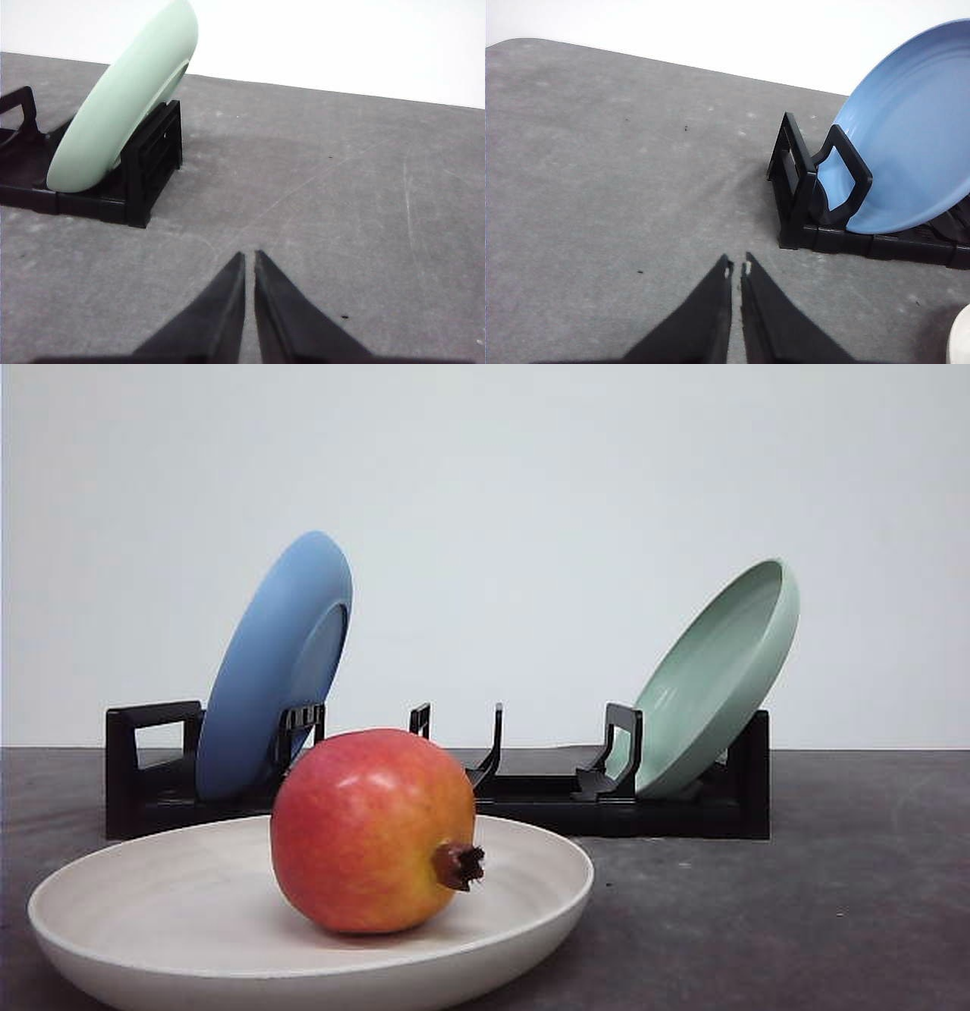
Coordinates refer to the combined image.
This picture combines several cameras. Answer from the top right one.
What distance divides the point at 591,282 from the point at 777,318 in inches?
7.67

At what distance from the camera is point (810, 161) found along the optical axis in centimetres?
27.6

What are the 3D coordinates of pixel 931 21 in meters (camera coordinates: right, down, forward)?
(0.364, -0.300, 0.647)

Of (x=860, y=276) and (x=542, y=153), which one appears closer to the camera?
(x=860, y=276)

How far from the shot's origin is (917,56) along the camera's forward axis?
0.343m

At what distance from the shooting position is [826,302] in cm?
26.3

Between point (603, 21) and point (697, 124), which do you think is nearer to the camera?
point (697, 124)

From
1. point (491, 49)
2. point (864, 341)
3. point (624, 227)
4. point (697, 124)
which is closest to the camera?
point (864, 341)

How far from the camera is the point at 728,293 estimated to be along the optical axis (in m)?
0.098

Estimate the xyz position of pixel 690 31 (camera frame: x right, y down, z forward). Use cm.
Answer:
(-9.0, -28.9, 66.6)

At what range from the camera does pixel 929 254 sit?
318 mm

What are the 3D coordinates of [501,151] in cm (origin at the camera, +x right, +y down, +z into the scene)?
(-23.4, -2.9, 34.4)

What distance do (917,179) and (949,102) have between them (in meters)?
0.072

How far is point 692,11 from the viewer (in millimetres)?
647

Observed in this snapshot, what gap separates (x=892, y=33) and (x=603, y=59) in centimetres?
54.5

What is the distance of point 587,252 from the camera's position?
10.24 inches

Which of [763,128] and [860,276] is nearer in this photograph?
[860,276]

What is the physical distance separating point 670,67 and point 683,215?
1.470ft

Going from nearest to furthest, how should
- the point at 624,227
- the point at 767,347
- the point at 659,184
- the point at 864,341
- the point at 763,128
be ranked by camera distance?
the point at 767,347
the point at 864,341
the point at 624,227
the point at 659,184
the point at 763,128

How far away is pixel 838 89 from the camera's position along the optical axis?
2.380 feet

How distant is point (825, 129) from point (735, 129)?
160mm

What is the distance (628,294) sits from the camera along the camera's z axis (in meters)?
0.236

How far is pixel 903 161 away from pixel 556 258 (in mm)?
298
